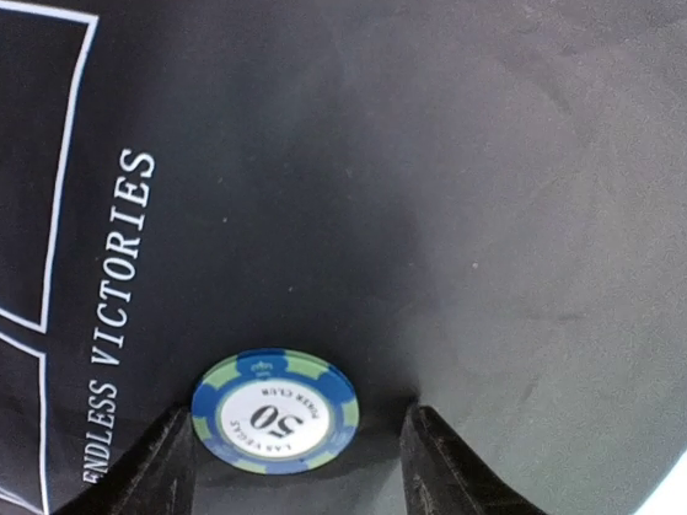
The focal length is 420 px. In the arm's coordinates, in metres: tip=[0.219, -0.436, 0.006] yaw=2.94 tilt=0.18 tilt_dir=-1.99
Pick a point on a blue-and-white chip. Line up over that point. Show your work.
Blue-and-white chip: at (274, 411)
Going straight down, the gripper lands at: (298, 426)
Offset right in the image: about -0.006 m
Offset up in the image: about 0.007 m
Image right, in the arm's axes = (cos(yaw), sin(yaw)) = (cos(2.94), sin(2.94)) = (-0.980, 0.200)
Image up, in the arm's axes = (-sin(yaw), cos(yaw)) = (-0.200, -0.980)
Move = offset right * image right + offset up * image up = -0.006 * (-0.980, 0.200) + 0.007 * (-0.200, -0.980) = (0.004, -0.008) m
Target = tip + move = (0.219, -0.436) + (0.004, -0.008) = (0.223, -0.444) m
Distance to move = sqrt(0.004^2 + (-0.008)^2) = 0.009 m
Lined up before moving (within 0.02 m)? 0.009 < 0.02, so yes
